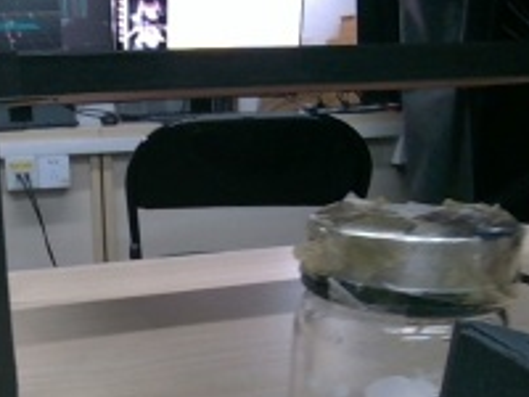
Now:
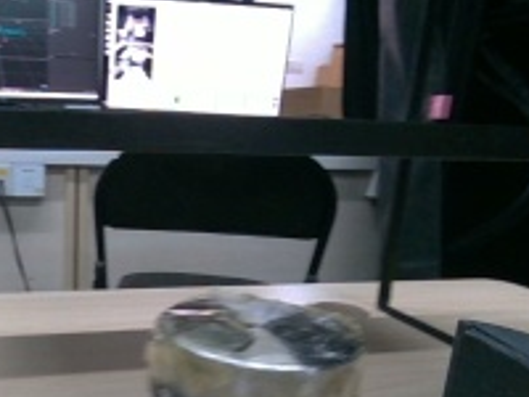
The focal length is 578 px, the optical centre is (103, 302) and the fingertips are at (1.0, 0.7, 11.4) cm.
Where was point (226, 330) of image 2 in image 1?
[383, 220]
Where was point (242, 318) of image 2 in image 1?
[390, 215]
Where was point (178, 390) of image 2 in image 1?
[346, 277]
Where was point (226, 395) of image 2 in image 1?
[401, 272]
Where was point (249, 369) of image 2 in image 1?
[426, 243]
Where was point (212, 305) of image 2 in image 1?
[356, 211]
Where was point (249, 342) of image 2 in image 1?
[413, 226]
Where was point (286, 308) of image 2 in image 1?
[423, 209]
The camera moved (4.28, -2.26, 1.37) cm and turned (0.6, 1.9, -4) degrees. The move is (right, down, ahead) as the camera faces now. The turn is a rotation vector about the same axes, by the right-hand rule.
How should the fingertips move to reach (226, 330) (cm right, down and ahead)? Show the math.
In image 1: (383, 220)
Lens distortion: small
Corrected for the turn = (383, 220) rotated by (-0.6, -1.9, 4) degrees = (364, 246)
Parallax in x = 364 − 226 = 138 px
Pixels from centre = 364 − 103 = 261 px
Depth = (focal length × move right − pixels from centre × move ahead) ÷ parallax = (578 × 4.28 − 261 × 1.37) ÷ 138 = (2473.84 − 357.57) ÷ 138 = 2116.27 ÷ 138 = 15.3 cm
Right of the camera = (x − centre x) × depth ÷ focal length = (226 − 103) × 15.3 ÷ 578 = 3.3 cm
Down from the camera = (y − centre y) × depth ÷ focal length = (330 − 302) × 15.3 ÷ 578 = 0.7 cm
From the fingertips = (right, down, depth) − fingertips = (3.3, 0.7, 15.3) − (1.0, 0.7, 11.4) = (2.3, 0.0, 3.9) cm
Between the fingers? no
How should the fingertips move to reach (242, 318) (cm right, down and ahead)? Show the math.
In image 1: (390, 215)
Lens distortion: small
Corrected for the turn = (390, 215) rotated by (-0.6, -1.9, 4) degrees = (371, 242)
Parallax in x = 371 − 242 = 129 px
Pixels from centre = 371 − 103 = 268 px
Depth = (focal length × move right − pixels from centre × move ahead) ÷ parallax = (578 × 4.28 − 268 × 1.37) ÷ 129 = (2473.84 − 367.16) ÷ 129 = 2106.68 ÷ 129 = 16.3 cm
Right of the camera = (x − centre x) × depth ÷ focal length = (242 − 103) × 16.3 ÷ 578 = 3.9 cm
Down from the camera = (y − centre y) × depth ÷ focal length = (318 − 302) × 16.3 ÷ 578 = 0.5 cm
From the fingertips = (right, down, depth) − fingertips = (3.9, 0.5, 16.3) − (1.0, 0.7, 11.4) = (2.9, -0.2, 4.9) cm
Between the fingers? no
